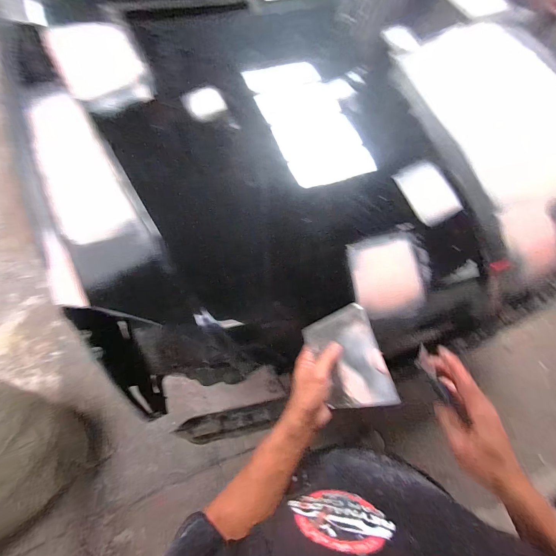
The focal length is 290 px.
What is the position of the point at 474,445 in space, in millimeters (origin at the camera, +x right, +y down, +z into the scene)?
(220, 187, 326)

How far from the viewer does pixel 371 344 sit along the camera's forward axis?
42.9 cm

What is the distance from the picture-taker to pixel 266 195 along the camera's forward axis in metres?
0.509

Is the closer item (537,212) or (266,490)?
(266,490)

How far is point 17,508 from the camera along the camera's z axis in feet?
3.383

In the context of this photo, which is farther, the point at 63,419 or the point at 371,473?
the point at 63,419

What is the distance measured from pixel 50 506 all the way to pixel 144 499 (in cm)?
33.1

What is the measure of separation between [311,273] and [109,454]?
1.246 m

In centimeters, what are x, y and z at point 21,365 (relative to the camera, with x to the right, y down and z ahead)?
(-125.4, 42.5, 140.5)

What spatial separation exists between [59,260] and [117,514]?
117.5 cm

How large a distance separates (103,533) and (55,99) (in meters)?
1.472

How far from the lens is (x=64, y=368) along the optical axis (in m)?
1.315

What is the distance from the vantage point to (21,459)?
1019 millimetres

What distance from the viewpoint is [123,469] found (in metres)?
1.179

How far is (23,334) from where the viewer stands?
56.43 inches

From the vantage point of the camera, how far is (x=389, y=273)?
50.6 centimetres

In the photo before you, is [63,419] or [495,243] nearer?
[495,243]

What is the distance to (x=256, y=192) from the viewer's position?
510mm

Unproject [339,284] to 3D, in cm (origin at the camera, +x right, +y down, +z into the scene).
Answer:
(10.4, 1.0, 49.4)

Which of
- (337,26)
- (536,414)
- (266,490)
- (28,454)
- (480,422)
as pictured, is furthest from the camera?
(536,414)

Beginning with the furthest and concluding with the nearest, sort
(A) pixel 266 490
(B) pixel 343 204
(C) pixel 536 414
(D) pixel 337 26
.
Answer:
(C) pixel 536 414 > (D) pixel 337 26 > (B) pixel 343 204 > (A) pixel 266 490

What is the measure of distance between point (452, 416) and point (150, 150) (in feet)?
2.025

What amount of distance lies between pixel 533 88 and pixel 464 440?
31.15 inches
